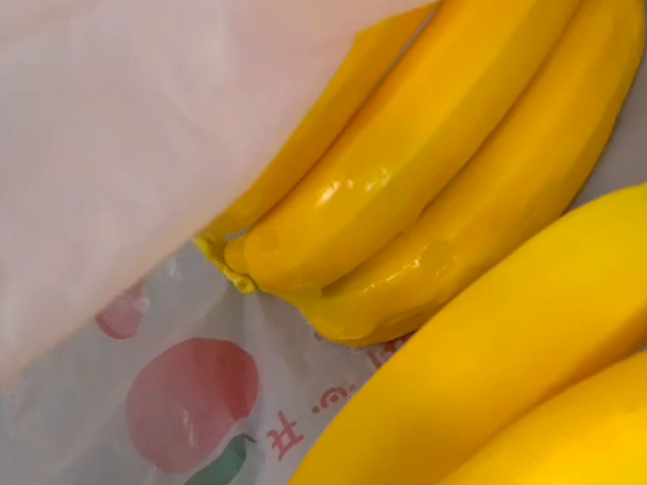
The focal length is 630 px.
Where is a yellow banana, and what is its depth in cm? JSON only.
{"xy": [472, 60], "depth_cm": 15.9}
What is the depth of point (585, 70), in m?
0.18
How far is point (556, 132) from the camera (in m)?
0.18
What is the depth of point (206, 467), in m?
0.24
